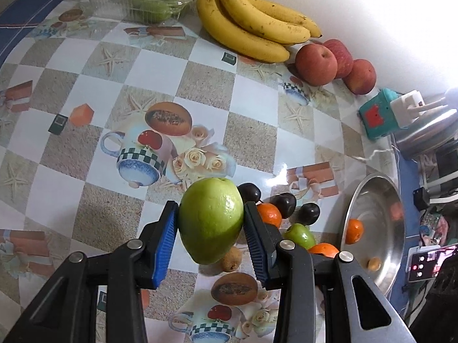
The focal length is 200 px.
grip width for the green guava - 3.6 cm
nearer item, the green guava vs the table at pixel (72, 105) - the green guava
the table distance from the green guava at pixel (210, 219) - 20.6 cm
